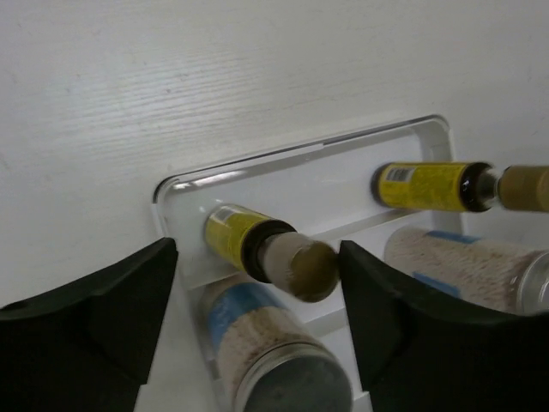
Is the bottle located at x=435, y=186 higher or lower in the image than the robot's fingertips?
Higher
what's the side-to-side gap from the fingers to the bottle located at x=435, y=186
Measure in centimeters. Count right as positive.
+13
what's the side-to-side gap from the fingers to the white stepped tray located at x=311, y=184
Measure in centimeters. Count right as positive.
+4
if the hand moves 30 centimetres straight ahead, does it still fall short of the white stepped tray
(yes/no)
No
